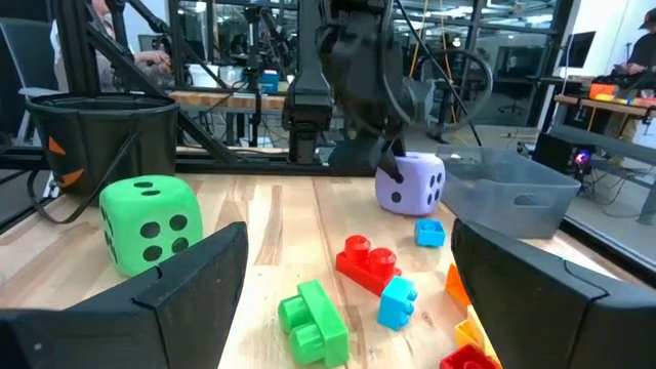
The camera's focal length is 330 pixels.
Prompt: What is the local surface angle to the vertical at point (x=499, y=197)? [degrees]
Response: ~8 degrees

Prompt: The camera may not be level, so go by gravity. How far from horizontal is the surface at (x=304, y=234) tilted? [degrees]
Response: ~0 degrees

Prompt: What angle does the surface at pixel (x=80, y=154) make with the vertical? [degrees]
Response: ~4 degrees

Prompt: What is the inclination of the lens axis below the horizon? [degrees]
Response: ~22 degrees

